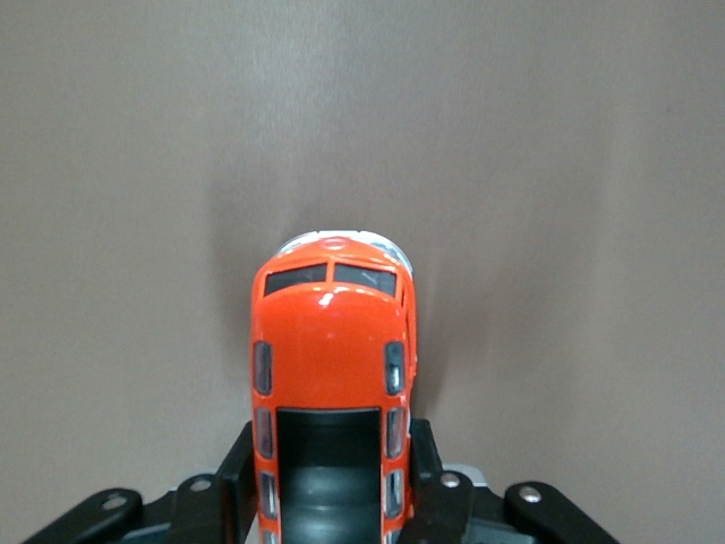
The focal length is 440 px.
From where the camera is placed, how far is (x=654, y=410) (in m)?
0.169

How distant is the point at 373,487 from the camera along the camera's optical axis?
0.376 ft

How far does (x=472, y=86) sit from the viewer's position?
0.151 m

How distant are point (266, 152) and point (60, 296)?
0.298ft

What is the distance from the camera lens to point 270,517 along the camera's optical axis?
0.116 m

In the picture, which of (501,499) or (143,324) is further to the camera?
(143,324)

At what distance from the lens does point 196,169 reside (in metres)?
0.152

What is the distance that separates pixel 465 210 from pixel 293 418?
92mm

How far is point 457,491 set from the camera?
0.111m

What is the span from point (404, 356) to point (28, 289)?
0.138m

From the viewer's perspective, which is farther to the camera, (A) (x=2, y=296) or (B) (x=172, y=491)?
(A) (x=2, y=296)

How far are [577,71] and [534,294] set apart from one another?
0.259ft

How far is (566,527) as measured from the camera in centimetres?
9.4

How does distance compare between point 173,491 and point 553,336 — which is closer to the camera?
point 173,491

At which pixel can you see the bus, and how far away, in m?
(331,374), 0.110 m

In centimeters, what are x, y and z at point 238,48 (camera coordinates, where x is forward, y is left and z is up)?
(14.7, 4.3, 7.7)

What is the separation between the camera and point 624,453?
171 mm

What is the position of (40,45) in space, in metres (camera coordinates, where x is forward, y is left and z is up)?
(0.145, 0.108, 0.077)
